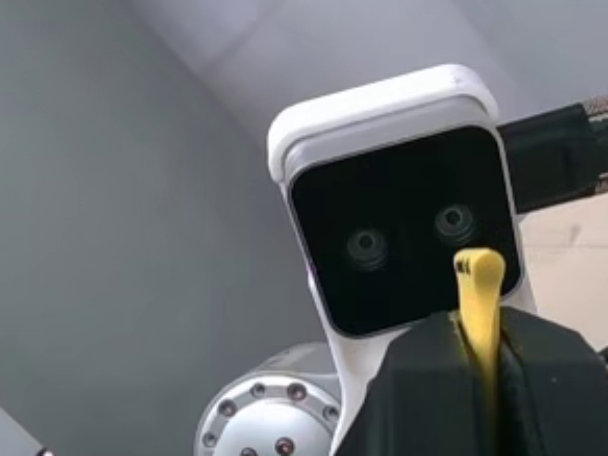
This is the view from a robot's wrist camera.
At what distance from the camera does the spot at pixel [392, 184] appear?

15.5 centimetres.

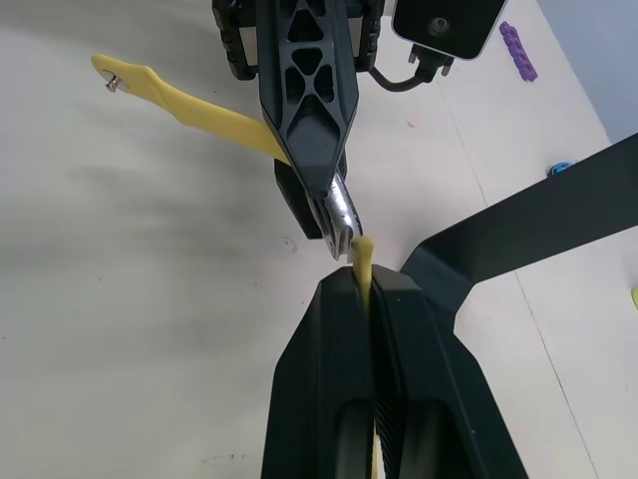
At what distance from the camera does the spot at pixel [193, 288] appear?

18.8 centimetres.

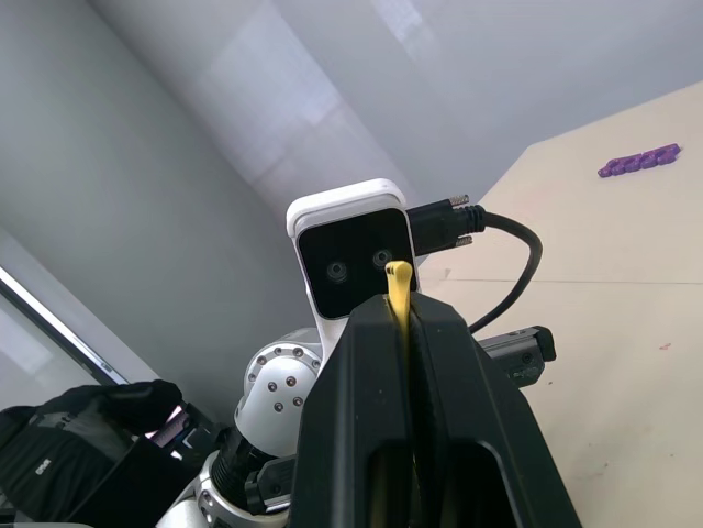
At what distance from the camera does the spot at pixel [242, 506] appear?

25.6 centimetres.

